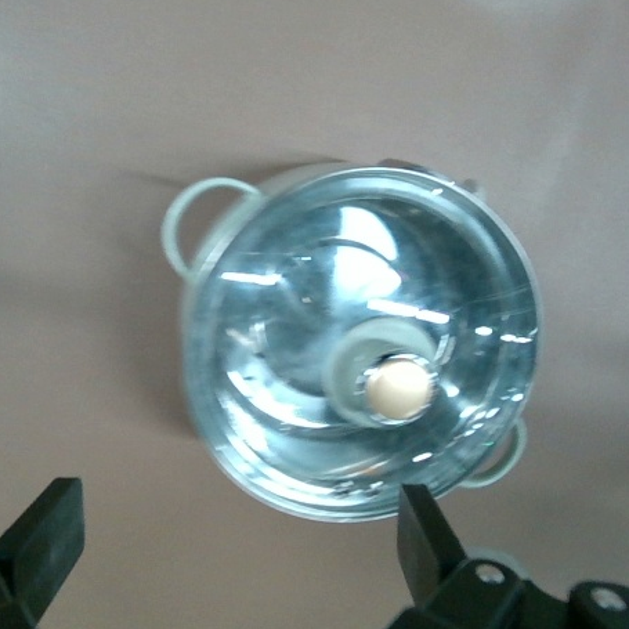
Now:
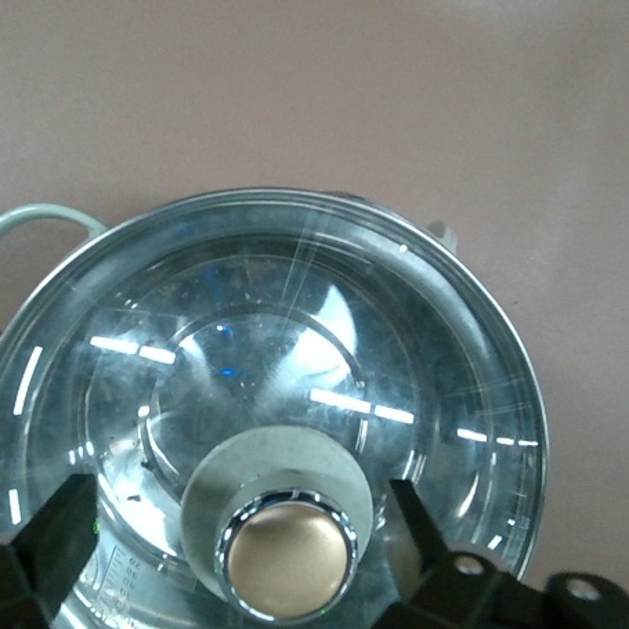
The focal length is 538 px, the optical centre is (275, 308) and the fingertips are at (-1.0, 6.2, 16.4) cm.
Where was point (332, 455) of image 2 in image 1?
[412, 334]
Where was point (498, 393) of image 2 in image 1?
[509, 300]
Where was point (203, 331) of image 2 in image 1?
[295, 261]
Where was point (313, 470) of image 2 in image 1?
[404, 342]
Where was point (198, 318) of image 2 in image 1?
[296, 250]
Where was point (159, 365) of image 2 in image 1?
[270, 284]
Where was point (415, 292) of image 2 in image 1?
[453, 230]
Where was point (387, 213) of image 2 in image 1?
[437, 177]
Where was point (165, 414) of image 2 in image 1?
[270, 319]
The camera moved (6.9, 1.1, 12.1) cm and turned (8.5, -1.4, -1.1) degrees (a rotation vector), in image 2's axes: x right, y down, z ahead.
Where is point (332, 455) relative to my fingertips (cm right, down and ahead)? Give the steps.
Match in image 1: (412, 334)
Lens distortion: small
With the camera's turn undone = (412, 334) rotated by (-8.5, 1.4, 1.1) degrees = (428, 418)
Shift in x = 428 - 332 = 96 px
Pixels from centre = 428 - 275 = 153 px
Depth = (focal length * move right - pixels from centre * move ahead) / shift = (538 * 6.9 - 153 * 12.1) / 96 = (3712.2 - 1851.3) / 96 = 1860.9 / 96 = 19.4 cm
Right of the camera = (x - centre x) * depth / focal length = (332 - 275) * 19.4 / 538 = 2.1 cm
Down from the camera = (y - centre y) * depth / focal length = (455 - 308) * 19.4 / 538 = 5.3 cm
Offset = (right, down, depth) - fingertips = (2.1, 5.3, 19.4) - (-1.0, 6.2, 16.4) = (3.1, -0.9, 3.0) cm
Between the fingers? no
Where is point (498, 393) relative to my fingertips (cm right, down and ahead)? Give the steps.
Match in image 1: (509, 300)
Lens distortion: small
With the camera's turn undone = (509, 300) rotated by (-8.5, 1.4, 1.1) degrees = (526, 385)
Shift in x = 526 - 498 = 28 px
Pixels from centre = 526 - 275 = 251 px
Depth = (focal length * move right - pixels from centre * move ahead) / shift = (538 * 6.9 - 251 * 12.1) / 28 = (3712.2 - 3037.1) / 28 = 675.1 / 28 = 24.1 cm
Right of the camera = (x - centre x) * depth / focal length = (498 - 275) * 24.1 / 538 = 10.0 cm
Down from the camera = (y - centre y) * depth / focal length = (393 - 308) * 24.1 / 538 = 3.8 cm
Offset = (right, down, depth) - fingertips = (10.0, 3.8, 24.1) - (-1.0, 6.2, 16.4) = (11.0, -2.4, 7.7) cm
Between the fingers? no
